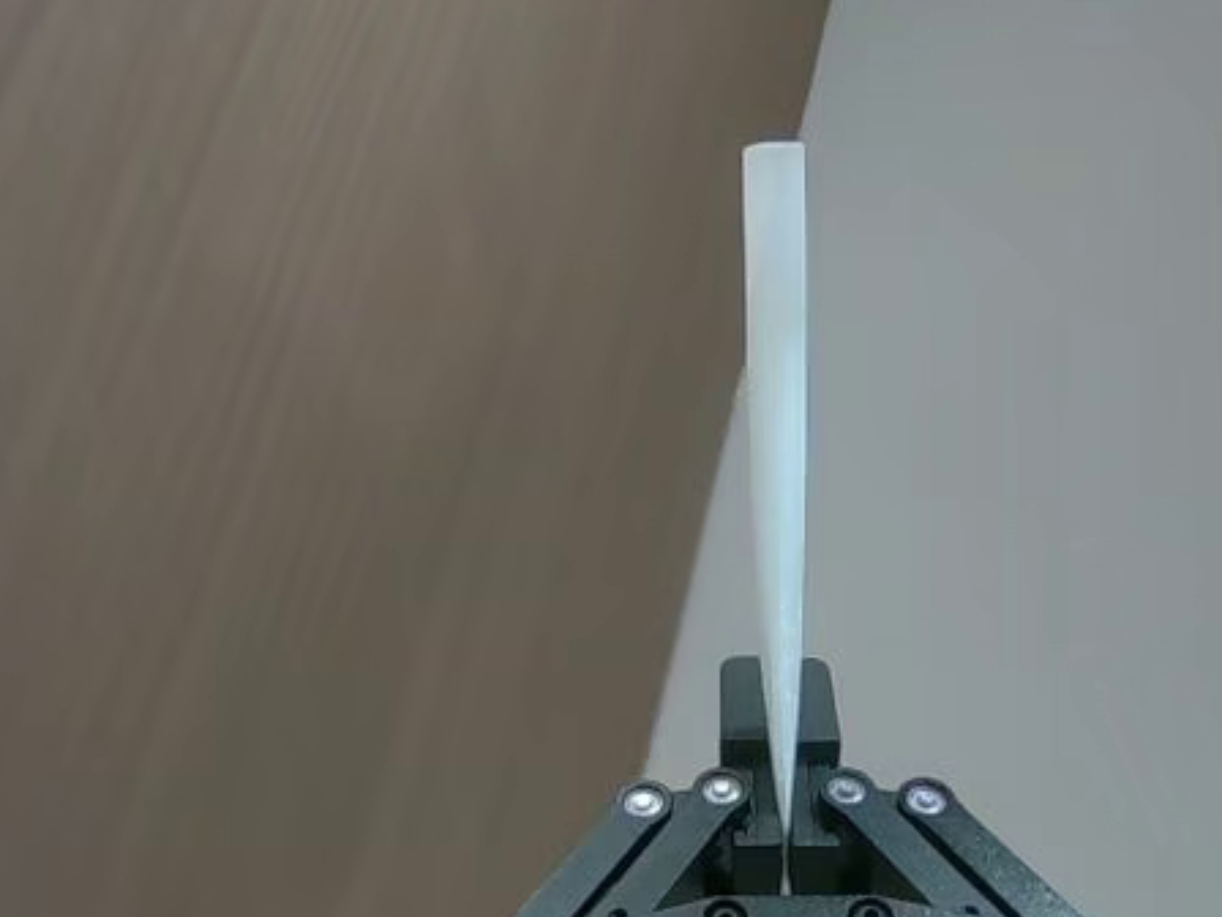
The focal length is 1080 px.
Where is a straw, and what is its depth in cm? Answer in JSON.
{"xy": [781, 429], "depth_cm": 15.8}
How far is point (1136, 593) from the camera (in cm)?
51.5
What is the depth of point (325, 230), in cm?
39.4
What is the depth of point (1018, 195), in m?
0.62
